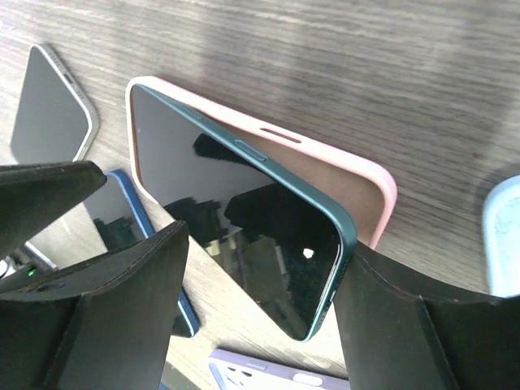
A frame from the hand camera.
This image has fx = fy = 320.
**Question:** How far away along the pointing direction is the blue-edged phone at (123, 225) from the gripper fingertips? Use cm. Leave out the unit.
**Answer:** 5.9

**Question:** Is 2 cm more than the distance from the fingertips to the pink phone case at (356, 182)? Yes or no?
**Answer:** no

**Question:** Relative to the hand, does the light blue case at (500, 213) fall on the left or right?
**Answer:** right

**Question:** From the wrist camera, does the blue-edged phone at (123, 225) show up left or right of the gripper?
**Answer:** left

